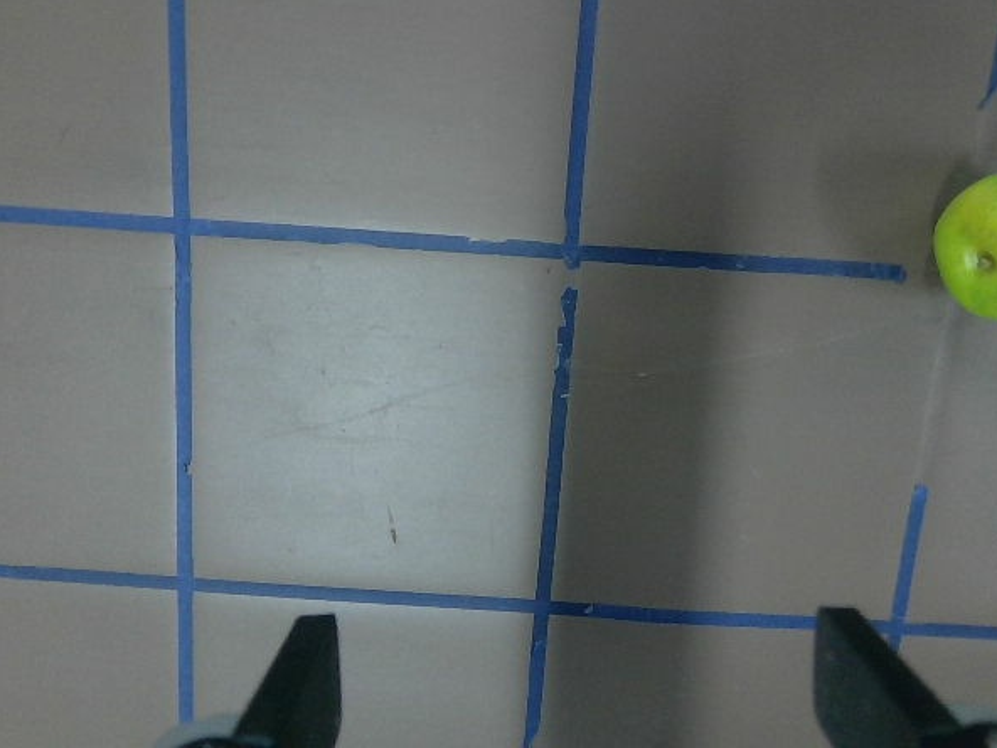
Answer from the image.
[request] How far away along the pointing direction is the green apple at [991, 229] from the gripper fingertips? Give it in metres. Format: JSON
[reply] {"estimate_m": 0.270}
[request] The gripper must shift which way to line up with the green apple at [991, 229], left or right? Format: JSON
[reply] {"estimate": "right"}
